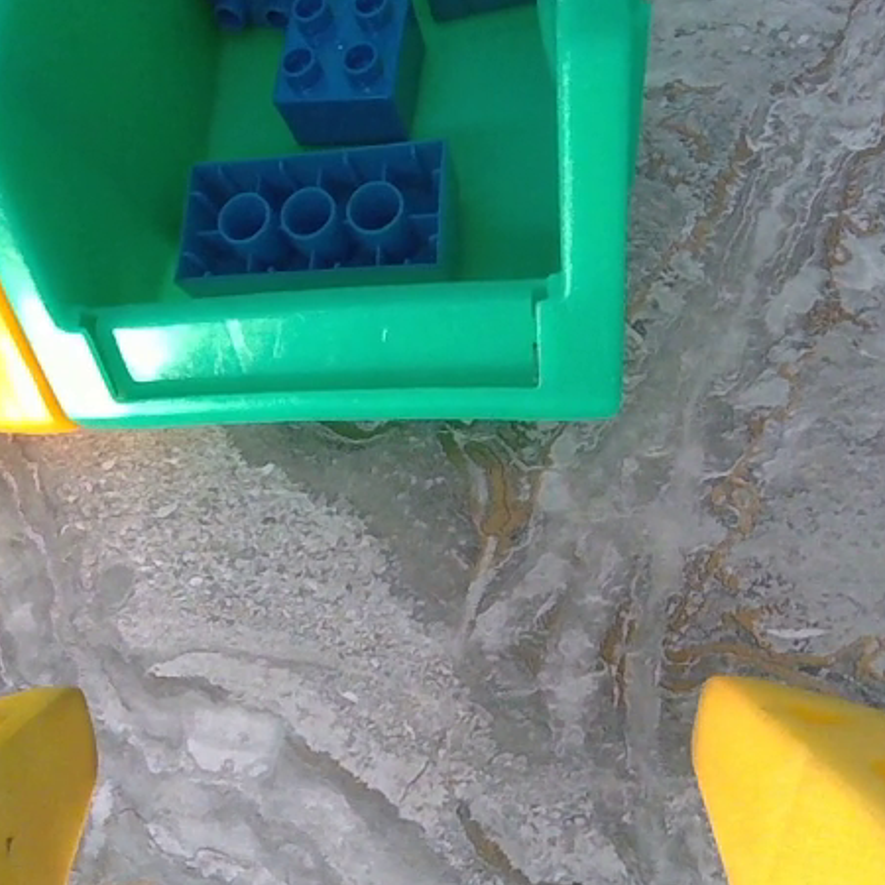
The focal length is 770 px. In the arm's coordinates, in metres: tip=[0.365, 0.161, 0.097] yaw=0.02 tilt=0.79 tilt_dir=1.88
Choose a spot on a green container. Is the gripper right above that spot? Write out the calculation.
Green container: at (97, 83)
Spot straight below the gripper: (498, 698)
Gap right in the picture ≈ -0.069 m
Gap up in the picture ≈ 0.129 m
Picture right, in the arm's axes = (cos(yaw), sin(yaw)) = (cos(0.02), sin(0.02)) = (1.000, 0.020)
Picture up, in the arm's axes = (-sin(yaw), cos(yaw)) = (-0.020, 1.000)
Move = gap right * picture right + gap up * picture up = -0.069 * (1.000, 0.020) + 0.129 * (-0.020, 1.000) = (-0.072, 0.128) m
Target = tip + move = (0.365, 0.161) + (-0.072, 0.128) = (0.293, 0.289) m
Length of the move = sqrt((-0.072)^2 + 0.128^2) = 0.147 m
Lined up (within 0.02 m)? 0.147 >= 0.02, so no
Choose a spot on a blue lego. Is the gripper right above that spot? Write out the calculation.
Blue lego: at (347, 89)
Spot straight below the gripper: (498, 698)
Gap right in the picture ≈ -0.023 m
Gap up in the picture ≈ 0.141 m
Picture right, in the arm's axes = (cos(yaw), sin(yaw)) = (cos(0.02), sin(0.02)) = (1.000, 0.020)
Picture up, in the arm's axes = (-sin(yaw), cos(yaw)) = (-0.020, 1.000)
Move = gap right * picture right + gap up * picture up = -0.023 * (1.000, 0.020) + 0.141 * (-0.020, 1.000) = (-0.026, 0.141) m
Target = tip + move = (0.365, 0.161) + (-0.026, 0.141) = (0.339, 0.302) m
Length of the move = sqrt((-0.026)^2 + 0.141^2) = 0.143 m
Lined up (within 0.02 m)? 0.143 >= 0.02, so no
